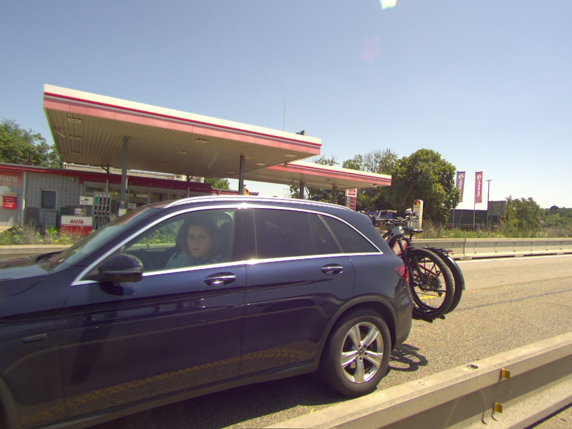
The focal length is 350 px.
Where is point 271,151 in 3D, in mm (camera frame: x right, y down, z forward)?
(-780, -3270, 18976)

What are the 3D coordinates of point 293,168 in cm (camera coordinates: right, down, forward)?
(51, -315, 2507)

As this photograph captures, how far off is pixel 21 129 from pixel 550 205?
207ft

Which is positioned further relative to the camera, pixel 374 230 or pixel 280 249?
pixel 374 230

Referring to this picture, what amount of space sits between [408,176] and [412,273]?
4643cm

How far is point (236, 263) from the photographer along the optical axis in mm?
2291

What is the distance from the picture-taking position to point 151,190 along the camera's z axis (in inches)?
1100

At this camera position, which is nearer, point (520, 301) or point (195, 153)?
point (520, 301)

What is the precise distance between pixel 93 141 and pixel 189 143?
534 cm

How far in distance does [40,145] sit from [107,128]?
36.2m

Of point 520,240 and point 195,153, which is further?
point 195,153

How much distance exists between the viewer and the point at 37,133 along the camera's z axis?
143 ft

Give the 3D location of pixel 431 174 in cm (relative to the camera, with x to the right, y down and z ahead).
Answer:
(1810, -479, 4439)

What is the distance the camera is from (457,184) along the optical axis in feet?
159

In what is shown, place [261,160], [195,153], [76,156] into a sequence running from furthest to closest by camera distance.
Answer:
[76,156] → [261,160] → [195,153]

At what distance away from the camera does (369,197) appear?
66.1 meters

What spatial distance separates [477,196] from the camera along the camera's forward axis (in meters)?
48.3

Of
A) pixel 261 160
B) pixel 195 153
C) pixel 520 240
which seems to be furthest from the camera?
pixel 261 160

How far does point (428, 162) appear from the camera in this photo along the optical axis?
46441 millimetres

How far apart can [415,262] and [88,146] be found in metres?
21.1

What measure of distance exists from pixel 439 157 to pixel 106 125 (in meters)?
43.5

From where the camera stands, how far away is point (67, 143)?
1910 cm

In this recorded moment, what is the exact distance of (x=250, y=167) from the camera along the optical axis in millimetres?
25007
